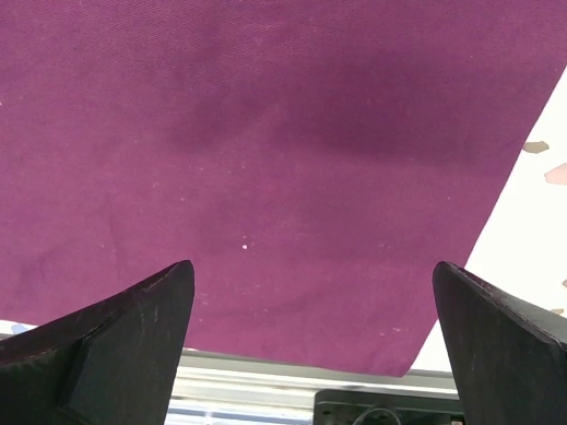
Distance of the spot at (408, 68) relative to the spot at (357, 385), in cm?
22.5
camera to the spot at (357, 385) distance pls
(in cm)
29.7
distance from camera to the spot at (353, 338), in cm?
25.9
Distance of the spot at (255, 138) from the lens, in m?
0.183
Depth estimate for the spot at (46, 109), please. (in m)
0.188
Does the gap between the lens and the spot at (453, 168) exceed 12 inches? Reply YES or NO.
NO
